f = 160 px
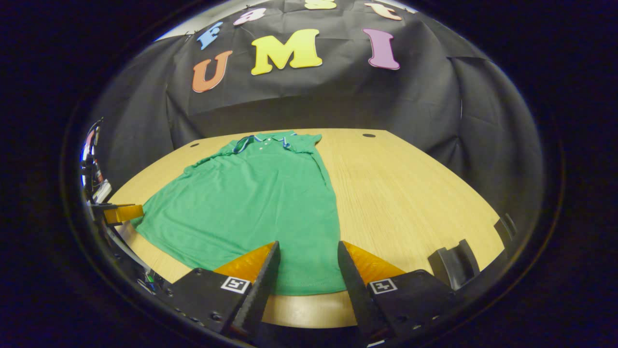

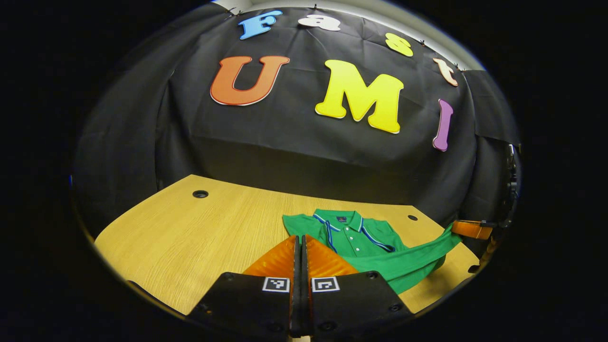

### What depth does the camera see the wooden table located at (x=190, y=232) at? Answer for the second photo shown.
0.232 m

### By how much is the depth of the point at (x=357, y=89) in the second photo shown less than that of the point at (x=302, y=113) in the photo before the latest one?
0.212 m

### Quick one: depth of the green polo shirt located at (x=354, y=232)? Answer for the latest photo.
0.355 m

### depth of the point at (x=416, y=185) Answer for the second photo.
0.559 m

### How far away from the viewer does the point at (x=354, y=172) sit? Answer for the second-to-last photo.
0.317 m

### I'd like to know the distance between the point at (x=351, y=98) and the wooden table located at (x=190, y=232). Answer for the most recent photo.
0.661 m

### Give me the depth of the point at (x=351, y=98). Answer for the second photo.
0.468 m

